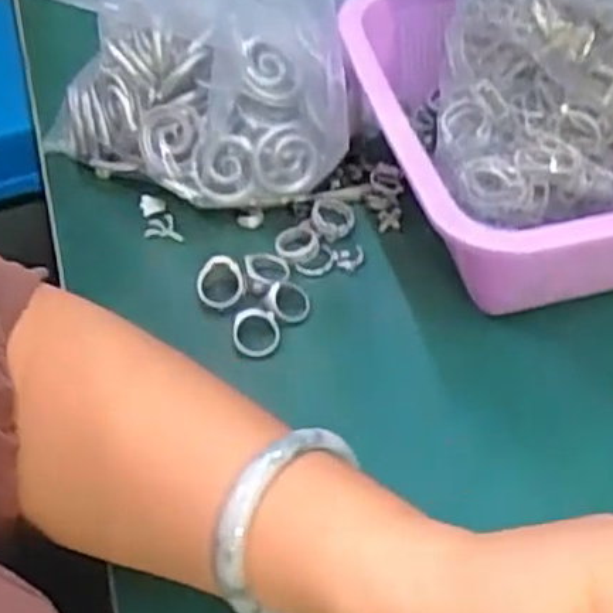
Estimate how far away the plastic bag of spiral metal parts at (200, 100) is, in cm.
48.6
